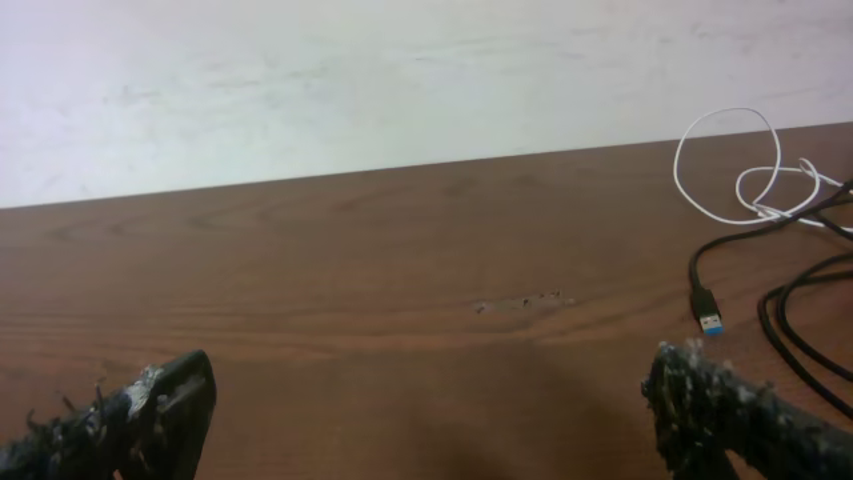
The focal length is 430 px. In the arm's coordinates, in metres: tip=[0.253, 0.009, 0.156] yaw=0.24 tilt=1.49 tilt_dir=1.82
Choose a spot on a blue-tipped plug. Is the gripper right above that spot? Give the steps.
Blue-tipped plug: pixel (711, 320)
Where the gripper would land: below the picture
Gap right in the picture ≈ 0.188 m
Gap up in the picture ≈ 0.178 m
Picture right, in the arm's axes = (cos(yaw), sin(yaw)) = (cos(0.24), sin(0.24)) = (0.971, 0.238)
Picture up, in the arm's axes = (-sin(yaw), cos(yaw)) = (-0.238, 0.971)
Move = gap right × picture right + gap up × picture up = 0.188 × (0.971, 0.238) + 0.178 × (-0.238, 0.971) = (0.140, 0.218) m
Target = tip + move = (0.253, 0.009) + (0.140, 0.218) = (0.393, 0.227) m
Length of the move = √(0.140² + 0.218²) = 0.259 m
Lined up (within 0.02 m)? 0.259 ≥ 0.02, so no
